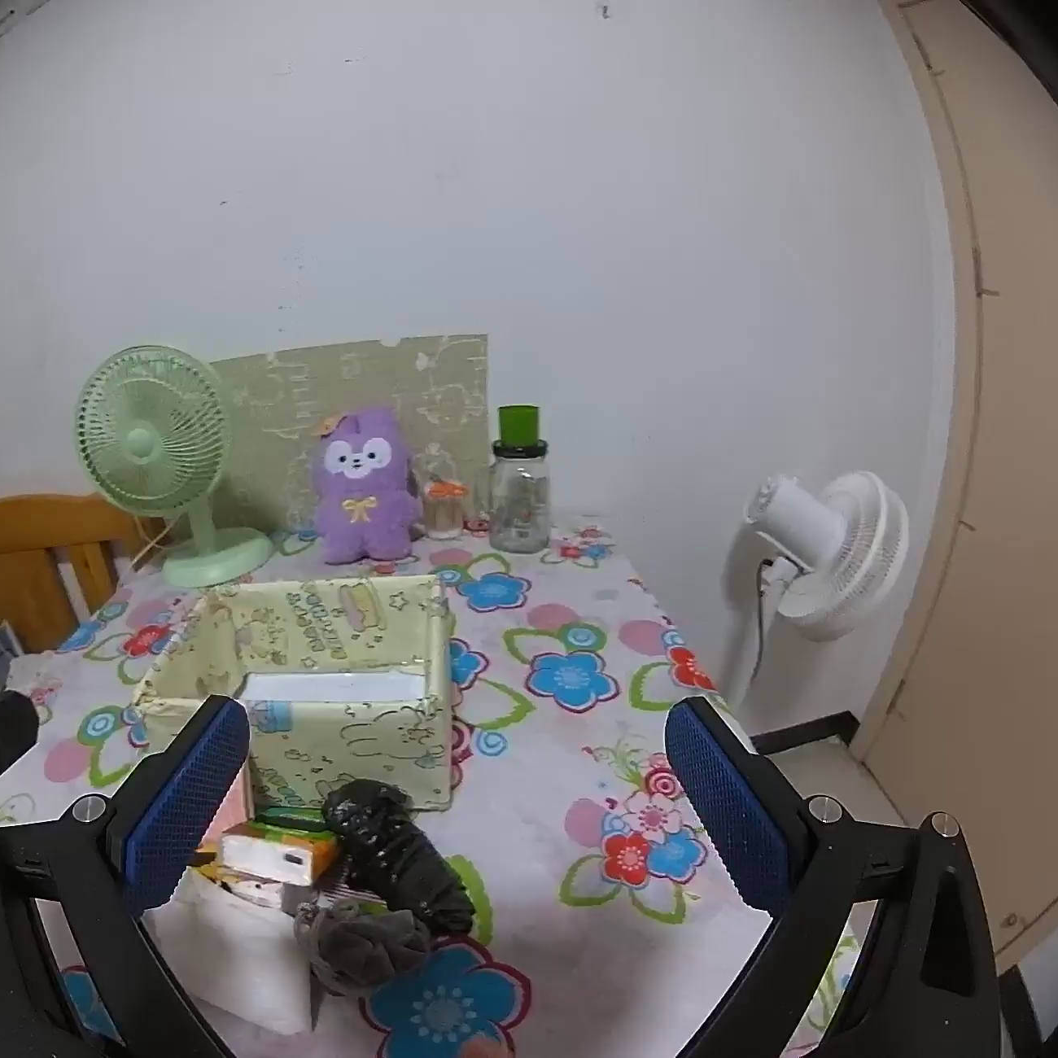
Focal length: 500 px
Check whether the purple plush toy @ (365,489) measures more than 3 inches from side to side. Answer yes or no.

yes

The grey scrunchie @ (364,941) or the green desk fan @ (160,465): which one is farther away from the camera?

Of the grey scrunchie @ (364,941) and the green desk fan @ (160,465), the one farther from the camera is the green desk fan.

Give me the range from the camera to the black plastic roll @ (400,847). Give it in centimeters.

The camera is separated from the black plastic roll @ (400,847) by 25 centimeters.

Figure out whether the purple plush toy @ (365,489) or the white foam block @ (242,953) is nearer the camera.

Of the white foam block @ (242,953) and the purple plush toy @ (365,489), the one in front from the camera's view is the white foam block.

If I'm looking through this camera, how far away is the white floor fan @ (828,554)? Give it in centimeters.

Looking through the camera, the white floor fan @ (828,554) is about 62 centimeters away.

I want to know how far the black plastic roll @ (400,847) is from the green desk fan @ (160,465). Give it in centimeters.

The Euclidean distance from the black plastic roll @ (400,847) to the green desk fan @ (160,465) measures 49 centimeters.

